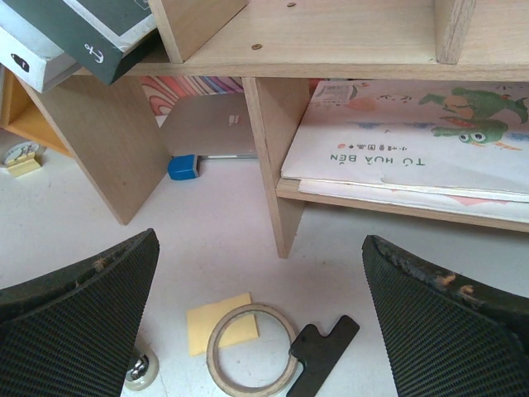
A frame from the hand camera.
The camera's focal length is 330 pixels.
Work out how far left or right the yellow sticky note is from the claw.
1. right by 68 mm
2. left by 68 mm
2. left by 68 mm

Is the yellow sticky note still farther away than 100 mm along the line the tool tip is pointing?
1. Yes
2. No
2. No

